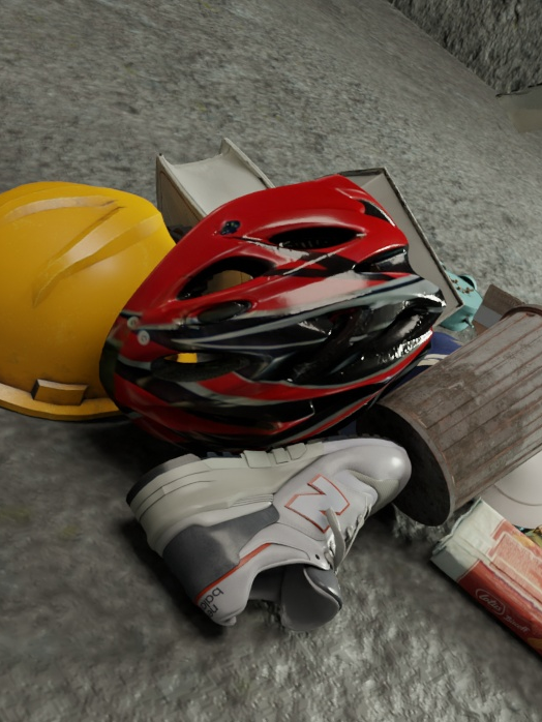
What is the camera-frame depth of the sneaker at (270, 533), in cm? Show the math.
Edges: (128, 505), (410, 474)
True size across the view ~ 20.5 cm
Size in the image = sqrt((410 - 128)**2 + (505 - 474)**2) = 284 px
Focal length ~ 950 px
Depth = focal length * true size / size in the image = 950 * 20.5 / 284 = 68.6 cm
